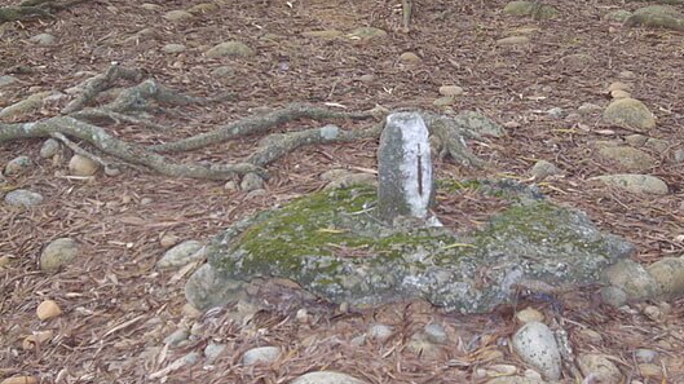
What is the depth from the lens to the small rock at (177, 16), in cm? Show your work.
Edges: (163, 17), (194, 17)
Real size parallel to the image plane ≈ 16.4 cm
Apparent size = 194 − 163 = 31 px
Focal length ≈ 1100 px
Depth = focal length × real size / apparent size = 1100 × 16.4 / 31 = 581.9 cm
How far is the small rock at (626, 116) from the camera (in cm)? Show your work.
Edges: (603, 111), (656, 124)
Real size parallel to the image plane ≈ 23.1 cm
Apparent size = √((656 − 603)² + (124 − 111)²) = 55 px
Depth = focal length × real size / apparent size = 1100 × 23.1 / 55 = 462.0 cm
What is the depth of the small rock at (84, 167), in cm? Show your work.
Edges: (68, 162), (99, 172)
Real size parallel to the image plane ≈ 12.1 cm
Apparent size = √((99 − 68)² + (172 − 162)²) = 33 px
Depth = focal length × real size / apparent size = 1100 × 12.1 / 33 = 403.3 cm
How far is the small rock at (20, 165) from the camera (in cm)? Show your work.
Edges: (3, 173), (32, 158)
Real size parallel to the image plane ≈ 12.0 cm
Apparent size = √((32 − 3)² + (173 − 158)²) = 33 px
Depth = focal length × real size / apparent size = 1100 × 12.0 / 33 = 400.0 cm
